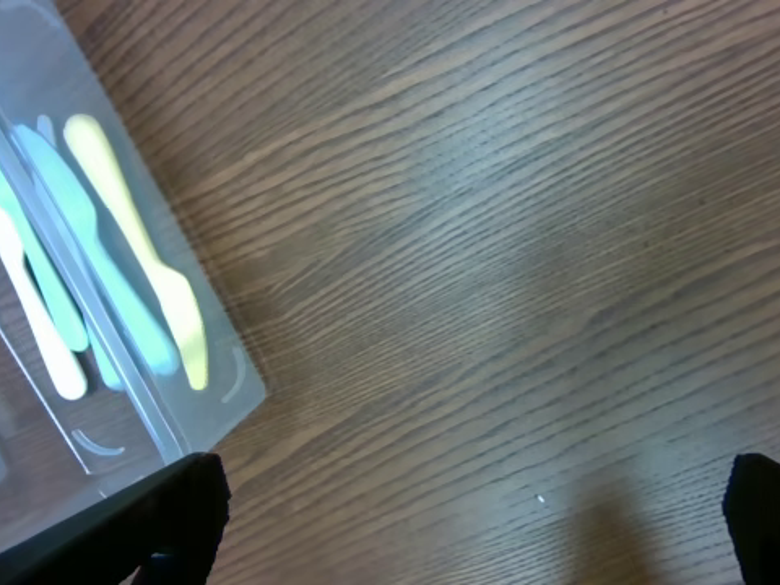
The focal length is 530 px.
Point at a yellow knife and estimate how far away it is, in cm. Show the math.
Position in the image: (85, 135)
Endpoints: (78, 115), (207, 369)
Size in the image = √((207 - 78)² + (369 - 115)²) = 285 px
Actual size ≈ 16.6 cm
Distance from the camera = focal length × actual size / size in the image = 530 × 16.6 / 285 = 30.9 cm
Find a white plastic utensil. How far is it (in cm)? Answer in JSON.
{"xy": [62, 366], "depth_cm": 34.3}
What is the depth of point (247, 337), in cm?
32.7
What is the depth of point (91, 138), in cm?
30.5
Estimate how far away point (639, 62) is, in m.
0.26
